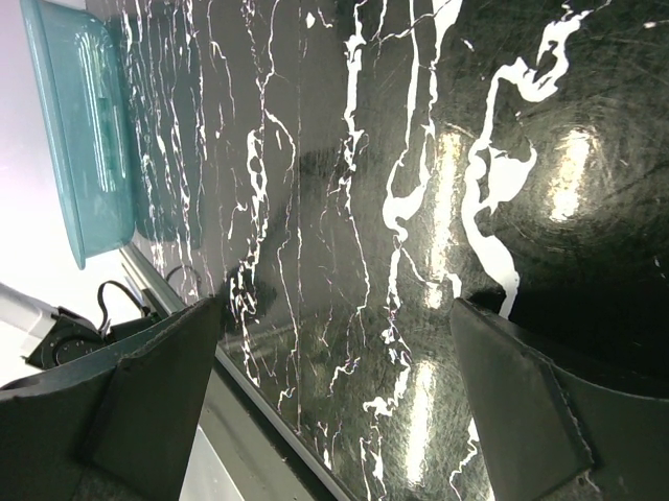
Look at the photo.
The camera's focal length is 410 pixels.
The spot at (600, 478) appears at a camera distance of 2.7 inches.
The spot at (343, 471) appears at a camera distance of 9.8 inches.
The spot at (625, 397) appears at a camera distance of 2.4 inches.
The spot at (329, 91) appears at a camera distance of 7.4 inches.
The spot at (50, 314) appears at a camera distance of 18.3 inches.
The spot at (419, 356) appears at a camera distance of 6.9 inches.
